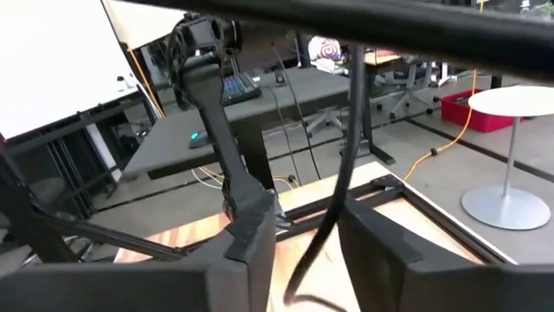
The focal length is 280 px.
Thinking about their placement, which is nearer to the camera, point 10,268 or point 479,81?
point 10,268

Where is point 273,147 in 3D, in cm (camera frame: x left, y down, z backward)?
(9.2, -9.6, -304.2)

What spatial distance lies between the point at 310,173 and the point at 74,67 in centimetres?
215.7

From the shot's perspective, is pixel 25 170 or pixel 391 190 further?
pixel 25 170

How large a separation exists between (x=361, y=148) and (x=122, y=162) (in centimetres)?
251.4

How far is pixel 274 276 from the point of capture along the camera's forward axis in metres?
0.543

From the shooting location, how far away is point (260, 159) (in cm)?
90.6

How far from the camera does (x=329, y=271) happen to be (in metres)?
0.525

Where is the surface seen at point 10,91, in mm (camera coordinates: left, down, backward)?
(1924, -461, -1964)

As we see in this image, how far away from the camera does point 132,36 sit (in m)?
2.719

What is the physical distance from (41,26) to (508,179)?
335.2 cm

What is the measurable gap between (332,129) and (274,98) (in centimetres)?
231.0

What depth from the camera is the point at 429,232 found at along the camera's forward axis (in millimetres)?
555

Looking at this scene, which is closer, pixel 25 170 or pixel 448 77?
pixel 25 170

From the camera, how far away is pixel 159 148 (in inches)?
37.32

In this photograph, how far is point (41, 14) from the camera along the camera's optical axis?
6.836 feet

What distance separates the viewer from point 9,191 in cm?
44.8
